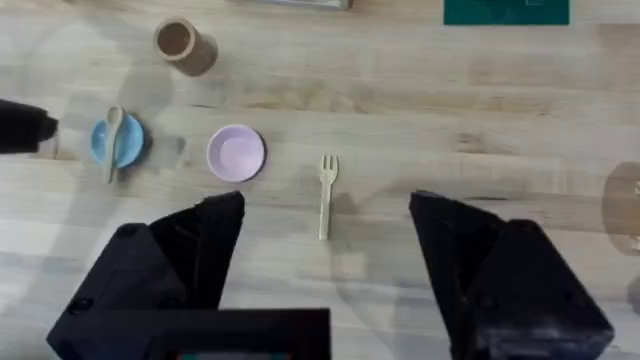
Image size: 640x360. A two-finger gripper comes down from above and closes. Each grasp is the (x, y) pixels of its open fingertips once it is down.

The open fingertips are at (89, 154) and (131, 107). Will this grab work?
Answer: Yes

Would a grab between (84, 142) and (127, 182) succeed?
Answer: Yes

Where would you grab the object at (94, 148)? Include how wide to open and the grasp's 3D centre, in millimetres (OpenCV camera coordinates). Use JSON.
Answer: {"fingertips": [[99, 165], [138, 115]], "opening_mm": 90, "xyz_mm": [-290, -49, 516]}

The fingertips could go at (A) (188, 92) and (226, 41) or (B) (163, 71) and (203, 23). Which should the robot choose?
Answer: B

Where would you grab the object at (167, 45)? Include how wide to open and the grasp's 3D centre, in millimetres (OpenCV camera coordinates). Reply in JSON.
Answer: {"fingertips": [[165, 70], [204, 27]], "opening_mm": 78, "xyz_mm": [-188, -171, 495]}

